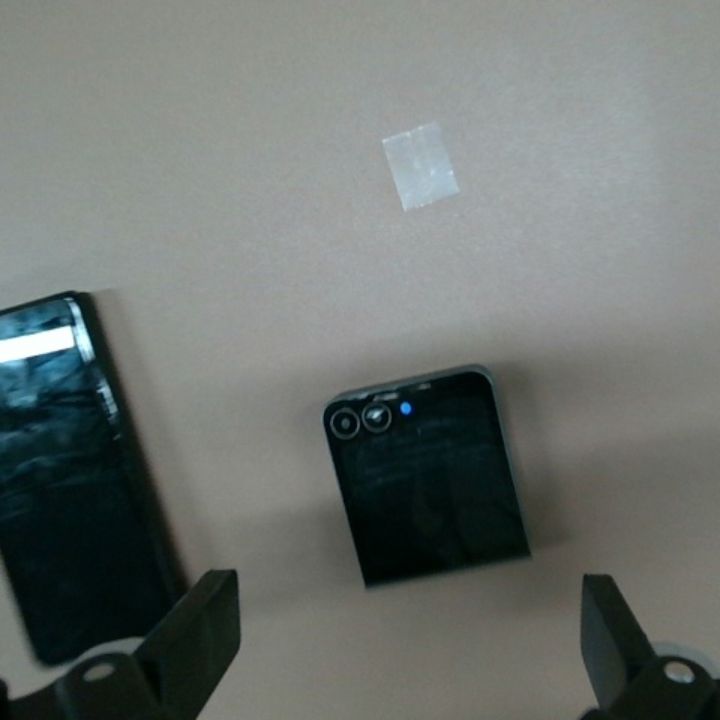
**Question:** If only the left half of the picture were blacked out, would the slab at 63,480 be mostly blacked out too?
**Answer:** yes

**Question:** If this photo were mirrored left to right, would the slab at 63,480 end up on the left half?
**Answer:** no

